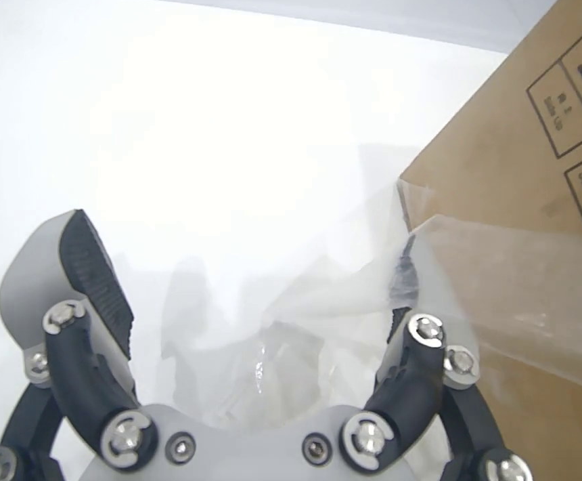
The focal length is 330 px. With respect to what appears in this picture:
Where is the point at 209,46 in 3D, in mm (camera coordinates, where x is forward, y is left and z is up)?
(251, 67, 161)

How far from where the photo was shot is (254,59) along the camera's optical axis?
0.834 ft

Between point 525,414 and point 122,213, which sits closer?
point 525,414

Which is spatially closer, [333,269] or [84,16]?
[333,269]

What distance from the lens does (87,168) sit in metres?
0.195

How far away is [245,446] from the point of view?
6.0 centimetres

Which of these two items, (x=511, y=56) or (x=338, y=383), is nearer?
(x=511, y=56)

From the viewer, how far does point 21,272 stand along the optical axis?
7.8 cm

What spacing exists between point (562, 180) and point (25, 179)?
10.81 inches

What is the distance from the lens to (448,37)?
1.301 meters

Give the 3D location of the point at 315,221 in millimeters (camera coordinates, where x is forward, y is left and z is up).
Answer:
(213, -16, 12)

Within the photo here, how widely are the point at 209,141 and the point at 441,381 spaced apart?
0.195 metres

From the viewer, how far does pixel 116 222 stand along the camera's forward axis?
7.36 inches

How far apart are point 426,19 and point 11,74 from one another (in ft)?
5.126

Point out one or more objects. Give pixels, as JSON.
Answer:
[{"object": "strip", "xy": [540, 283]}]

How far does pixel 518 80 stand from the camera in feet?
0.442

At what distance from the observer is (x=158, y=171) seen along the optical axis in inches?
8.01
